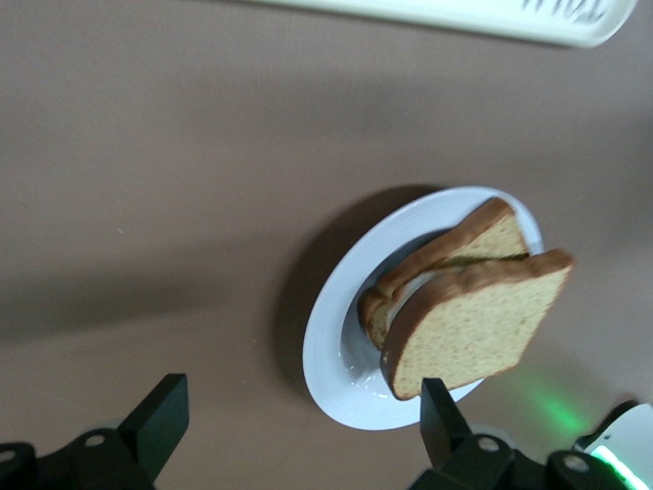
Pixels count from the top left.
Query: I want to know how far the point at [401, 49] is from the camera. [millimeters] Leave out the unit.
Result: 245
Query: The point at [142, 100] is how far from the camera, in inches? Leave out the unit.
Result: 7.9
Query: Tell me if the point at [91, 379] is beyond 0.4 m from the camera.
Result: no
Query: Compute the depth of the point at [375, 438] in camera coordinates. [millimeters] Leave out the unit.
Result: 402
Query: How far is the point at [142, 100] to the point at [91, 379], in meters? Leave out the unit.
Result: 0.178
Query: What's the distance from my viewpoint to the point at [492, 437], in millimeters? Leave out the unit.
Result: 106
